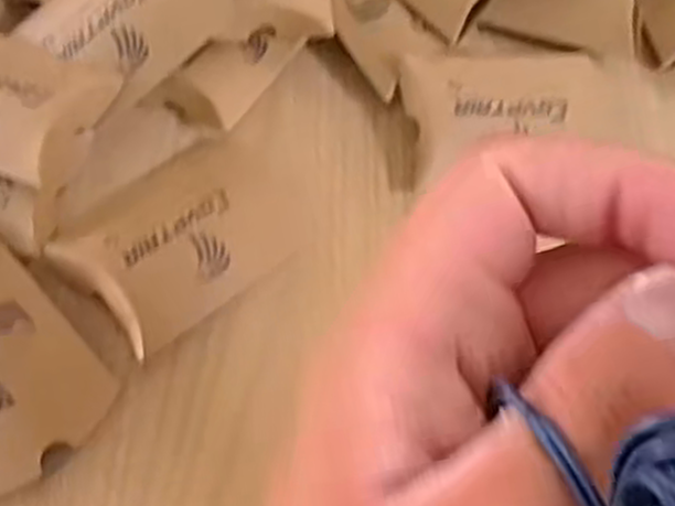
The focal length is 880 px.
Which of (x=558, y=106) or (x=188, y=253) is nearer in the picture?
(x=188, y=253)

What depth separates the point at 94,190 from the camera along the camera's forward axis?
1.070ft

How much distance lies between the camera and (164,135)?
1.127 ft

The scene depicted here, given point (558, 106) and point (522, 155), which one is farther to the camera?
point (558, 106)

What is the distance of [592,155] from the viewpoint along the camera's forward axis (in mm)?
151

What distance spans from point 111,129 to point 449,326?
23.0 centimetres

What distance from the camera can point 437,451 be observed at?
0.440 feet

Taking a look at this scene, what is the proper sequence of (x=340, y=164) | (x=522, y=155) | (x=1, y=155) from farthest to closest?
(x=340, y=164) → (x=1, y=155) → (x=522, y=155)

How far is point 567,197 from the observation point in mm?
153

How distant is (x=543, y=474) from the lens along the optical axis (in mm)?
123

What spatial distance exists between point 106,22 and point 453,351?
0.237 metres

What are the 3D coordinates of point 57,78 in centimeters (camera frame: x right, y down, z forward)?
(-10.2, -6.4, 31.3)

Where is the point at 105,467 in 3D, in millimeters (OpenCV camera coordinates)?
(-75, 69, 278)

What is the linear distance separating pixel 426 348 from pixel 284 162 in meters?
0.213

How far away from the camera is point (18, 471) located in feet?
0.881

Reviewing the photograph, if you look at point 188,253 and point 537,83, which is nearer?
point 188,253

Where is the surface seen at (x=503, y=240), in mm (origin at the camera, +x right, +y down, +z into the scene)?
(28, -2, 152)

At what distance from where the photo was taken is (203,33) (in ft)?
1.082

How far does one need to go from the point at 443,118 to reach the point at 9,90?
0.162 meters

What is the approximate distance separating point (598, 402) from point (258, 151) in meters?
0.231

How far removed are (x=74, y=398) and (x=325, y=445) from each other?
0.565 feet

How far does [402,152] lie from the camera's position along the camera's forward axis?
35.4 centimetres

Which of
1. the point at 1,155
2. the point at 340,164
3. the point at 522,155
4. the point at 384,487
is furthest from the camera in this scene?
the point at 340,164
